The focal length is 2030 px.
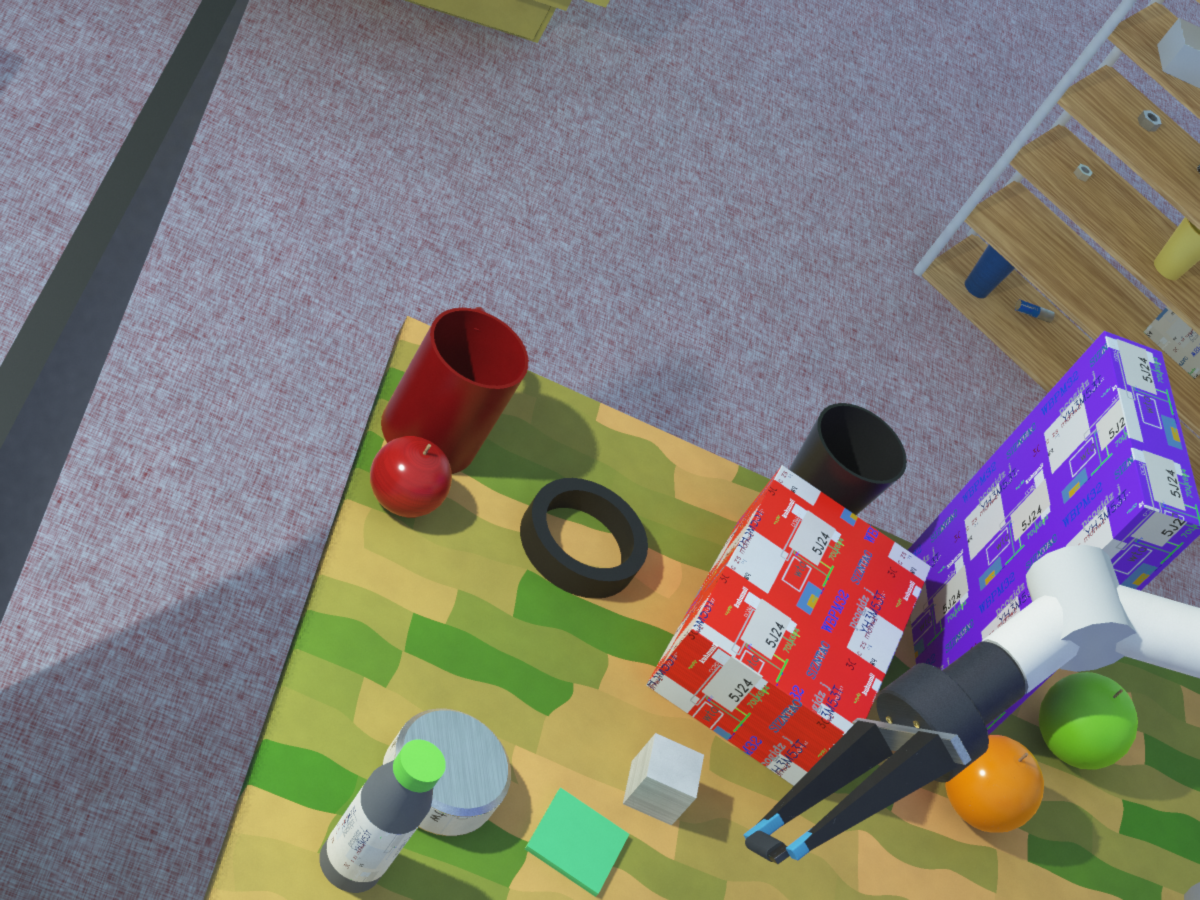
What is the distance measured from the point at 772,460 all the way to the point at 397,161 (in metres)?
0.742

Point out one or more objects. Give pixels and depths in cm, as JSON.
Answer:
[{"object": "box", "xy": [1061, 495], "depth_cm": 156.3}, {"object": "bottle", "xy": [382, 818], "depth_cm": 126.8}]

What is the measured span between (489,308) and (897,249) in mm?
903

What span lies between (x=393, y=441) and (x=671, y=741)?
12.10 inches

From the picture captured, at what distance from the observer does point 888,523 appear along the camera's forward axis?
311.1 cm

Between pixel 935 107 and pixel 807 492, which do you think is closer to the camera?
pixel 807 492

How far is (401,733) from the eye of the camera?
1.388m

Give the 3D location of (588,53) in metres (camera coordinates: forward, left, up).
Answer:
(3.561, 0.020, 0.695)

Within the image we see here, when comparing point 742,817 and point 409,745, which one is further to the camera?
point 742,817

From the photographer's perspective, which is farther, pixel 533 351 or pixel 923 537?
pixel 533 351

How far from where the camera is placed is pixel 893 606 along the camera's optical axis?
1612 mm

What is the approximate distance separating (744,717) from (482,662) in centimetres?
20.4

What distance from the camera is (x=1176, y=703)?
5.946ft

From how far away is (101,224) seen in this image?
1184mm

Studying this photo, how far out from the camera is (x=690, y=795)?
4.765 feet

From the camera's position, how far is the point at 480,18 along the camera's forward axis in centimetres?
345.1

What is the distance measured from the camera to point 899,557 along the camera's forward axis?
165.3cm

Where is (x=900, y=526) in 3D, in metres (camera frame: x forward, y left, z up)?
(3.119, -0.461, -0.117)
